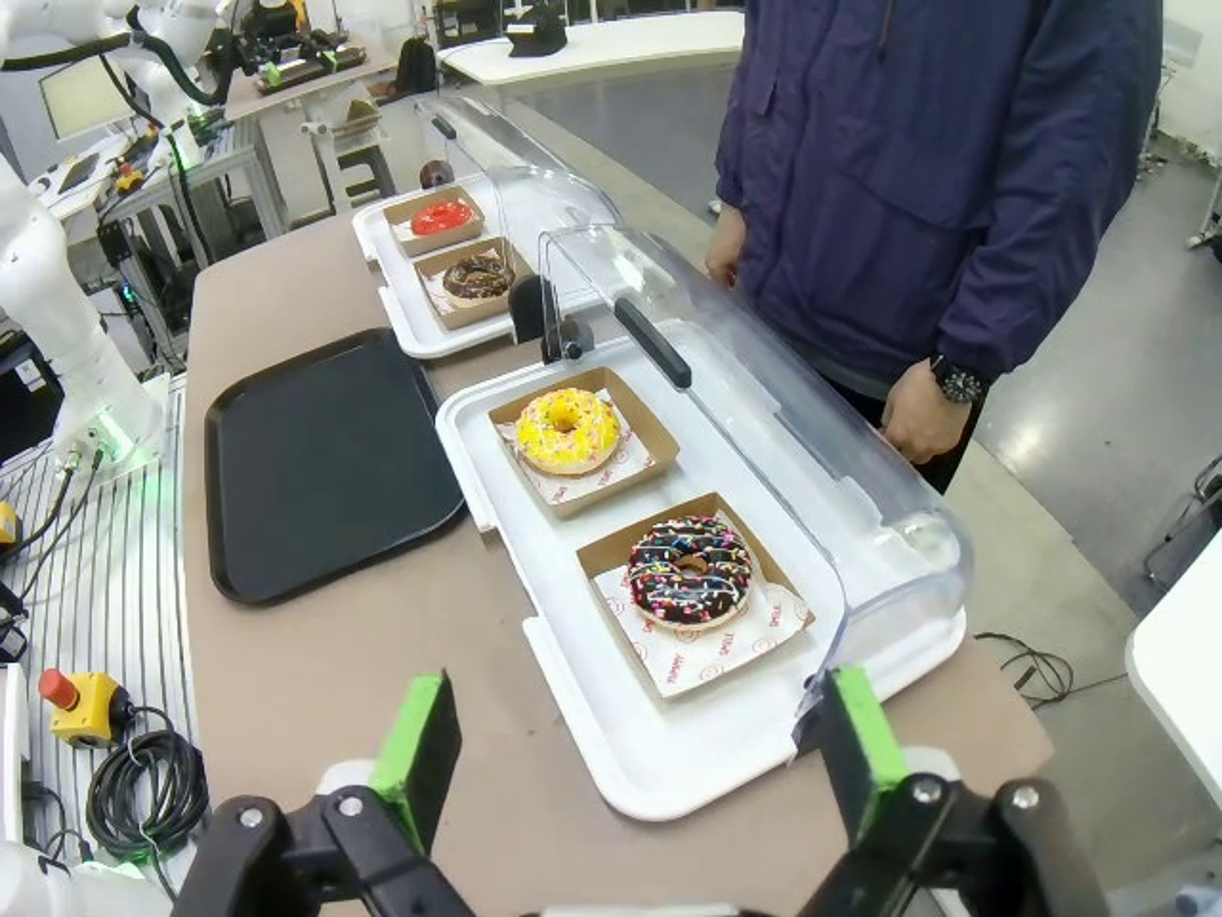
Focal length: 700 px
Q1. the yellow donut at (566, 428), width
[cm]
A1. 9.3 cm

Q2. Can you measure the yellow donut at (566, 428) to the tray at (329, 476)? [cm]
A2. 25.8 cm

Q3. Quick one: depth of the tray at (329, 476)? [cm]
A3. 68.9 cm

